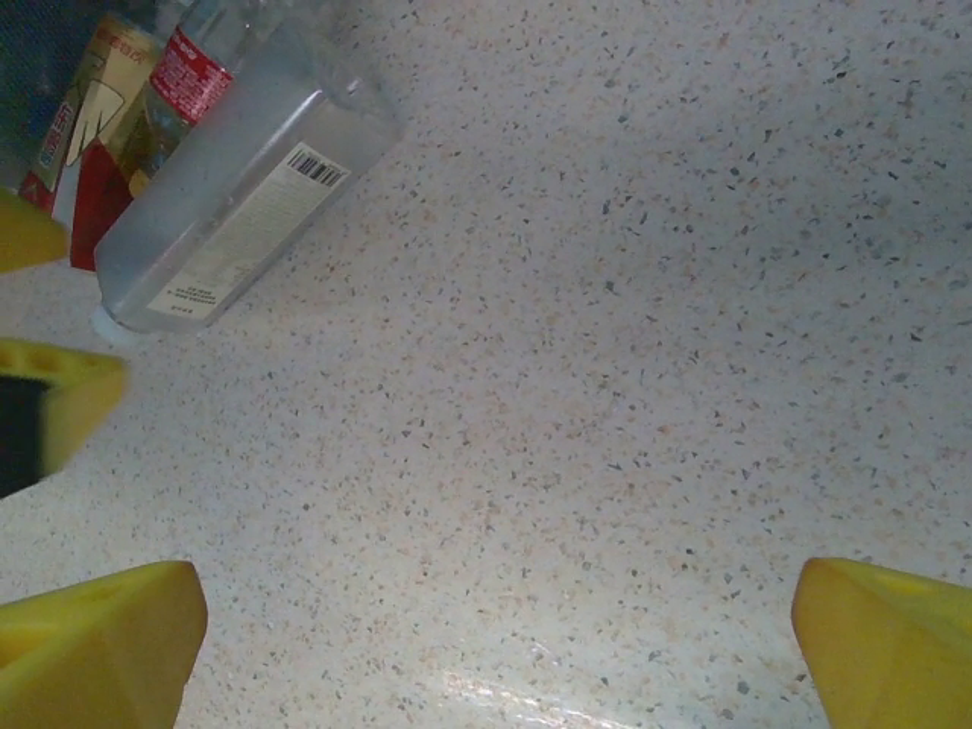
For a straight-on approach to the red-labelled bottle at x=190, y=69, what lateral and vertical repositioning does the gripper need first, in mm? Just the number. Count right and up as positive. (-149, 77)
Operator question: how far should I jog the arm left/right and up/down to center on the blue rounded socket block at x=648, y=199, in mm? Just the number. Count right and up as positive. not in the image
